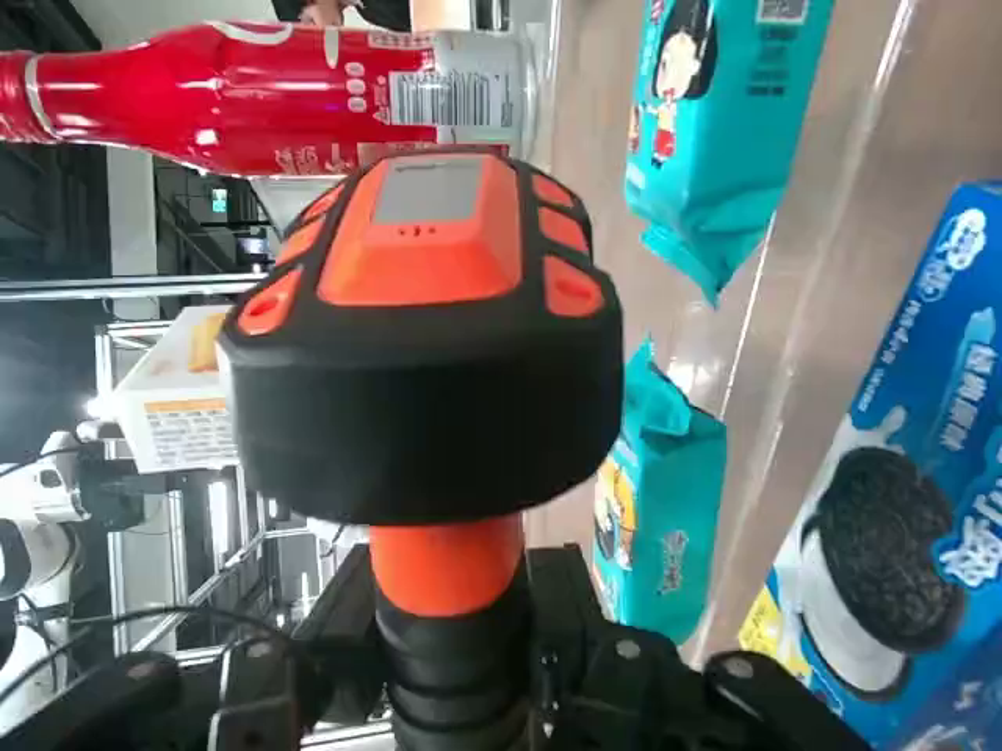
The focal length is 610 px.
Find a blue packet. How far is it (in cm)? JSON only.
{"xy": [725, 74], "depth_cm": 14.9}
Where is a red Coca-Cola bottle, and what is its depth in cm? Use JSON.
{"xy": [248, 100], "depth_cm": 20.1}
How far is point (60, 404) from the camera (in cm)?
411.4
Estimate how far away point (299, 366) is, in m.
0.071
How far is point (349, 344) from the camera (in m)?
0.071
